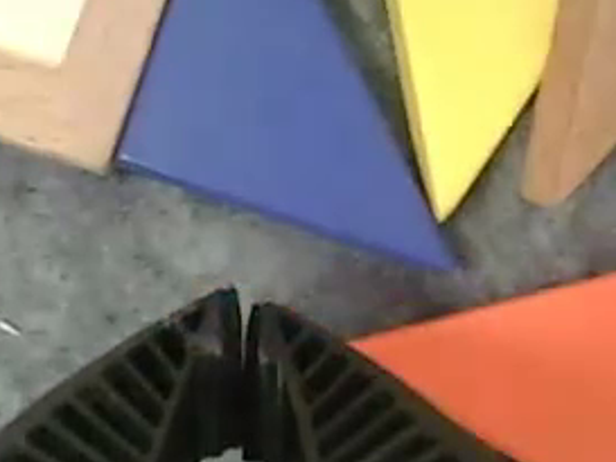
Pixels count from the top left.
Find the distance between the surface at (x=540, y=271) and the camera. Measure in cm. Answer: Around 14.0 cm.
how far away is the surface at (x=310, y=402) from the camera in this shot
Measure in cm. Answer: It's roughly 11.0 cm from the lens.
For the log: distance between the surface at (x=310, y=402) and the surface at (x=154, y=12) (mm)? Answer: About 57 mm, straight-line.
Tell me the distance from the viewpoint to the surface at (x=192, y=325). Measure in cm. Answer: Its depth is about 11.7 cm.
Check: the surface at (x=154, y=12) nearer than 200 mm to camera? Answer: yes
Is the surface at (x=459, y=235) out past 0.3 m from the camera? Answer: no
